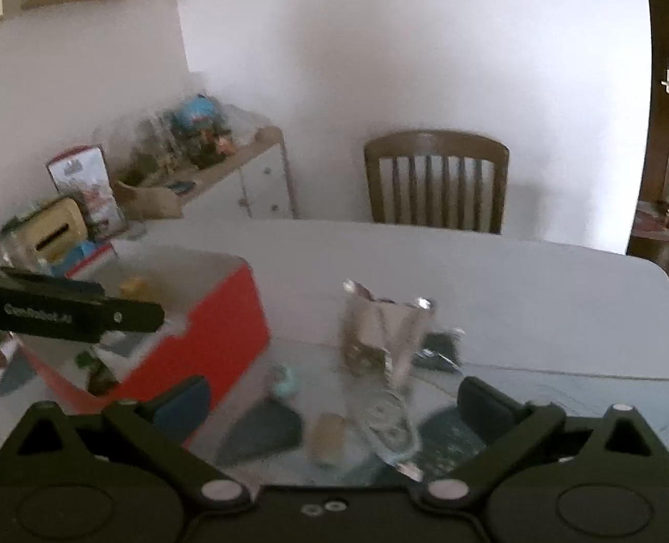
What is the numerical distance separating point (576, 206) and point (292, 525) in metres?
1.378

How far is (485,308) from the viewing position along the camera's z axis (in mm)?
440

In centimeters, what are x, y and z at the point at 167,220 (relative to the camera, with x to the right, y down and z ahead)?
(-38.5, -12.0, 82.1)

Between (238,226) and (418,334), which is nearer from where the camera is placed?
(418,334)

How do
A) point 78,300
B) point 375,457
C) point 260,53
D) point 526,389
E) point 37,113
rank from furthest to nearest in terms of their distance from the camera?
1. point 260,53
2. point 37,113
3. point 526,389
4. point 375,457
5. point 78,300

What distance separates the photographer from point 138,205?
84.7 cm

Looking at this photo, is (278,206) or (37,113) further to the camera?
(278,206)

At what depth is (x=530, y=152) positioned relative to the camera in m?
1.079

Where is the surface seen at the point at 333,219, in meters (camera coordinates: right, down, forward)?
(-0.002, -0.197, 1.430)

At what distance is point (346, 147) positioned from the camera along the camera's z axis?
1.268m

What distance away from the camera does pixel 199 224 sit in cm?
76.6

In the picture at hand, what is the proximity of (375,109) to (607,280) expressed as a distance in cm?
93.4

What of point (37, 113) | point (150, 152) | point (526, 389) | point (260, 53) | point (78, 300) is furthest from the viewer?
point (260, 53)

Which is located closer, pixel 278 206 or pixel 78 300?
pixel 78 300

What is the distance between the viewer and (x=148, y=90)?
3.539 feet

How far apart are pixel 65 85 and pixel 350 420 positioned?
1.089 m

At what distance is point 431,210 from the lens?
48.21 inches

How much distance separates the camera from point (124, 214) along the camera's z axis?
0.768 metres

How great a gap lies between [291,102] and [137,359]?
3.646 ft

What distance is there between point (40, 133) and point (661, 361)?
4.247ft

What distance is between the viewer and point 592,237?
1.142 meters

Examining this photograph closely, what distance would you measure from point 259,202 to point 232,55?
566 mm

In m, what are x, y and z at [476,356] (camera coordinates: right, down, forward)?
(0.149, 0.089, 0.377)
